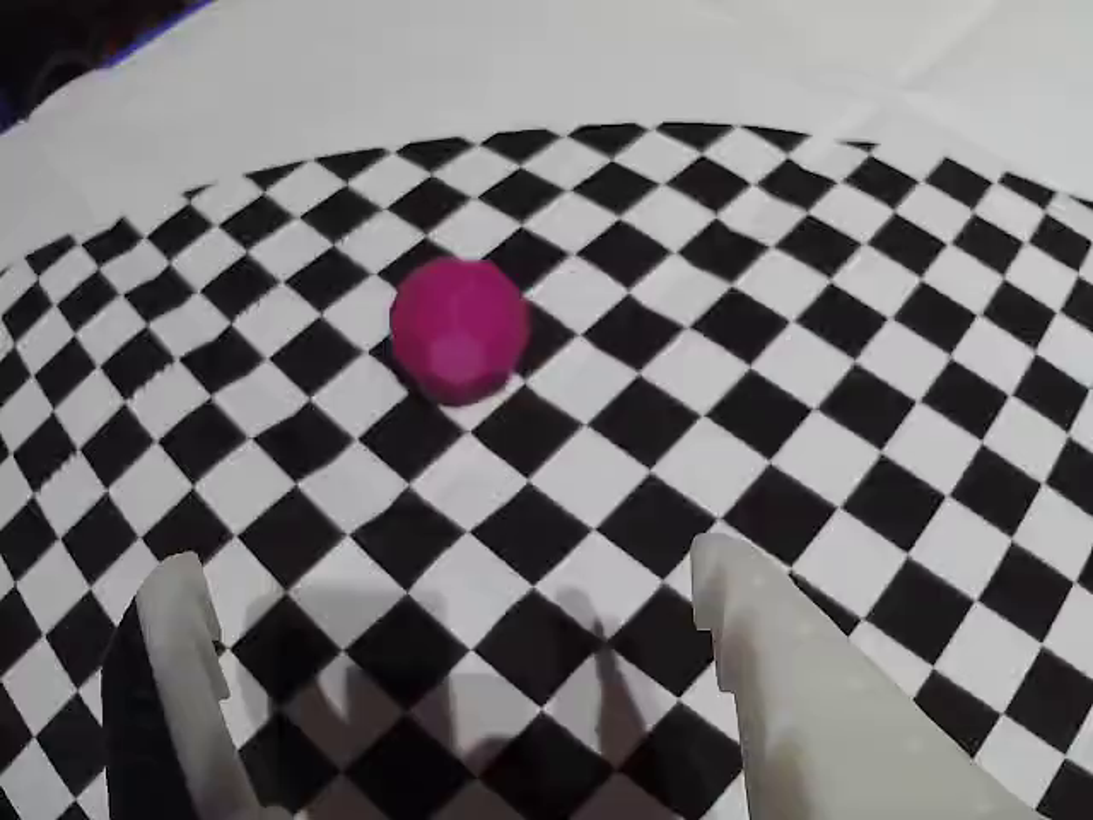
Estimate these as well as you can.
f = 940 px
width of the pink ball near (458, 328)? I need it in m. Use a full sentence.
The span of the pink ball near (458, 328) from edge to edge is 0.034 m.
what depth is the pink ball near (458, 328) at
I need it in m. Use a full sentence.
In this image, the depth of the pink ball near (458, 328) is roughly 0.207 m.
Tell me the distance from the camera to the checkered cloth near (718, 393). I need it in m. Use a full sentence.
Seen from the camera, the checkered cloth near (718, 393) lies at a depth of 0.232 m.
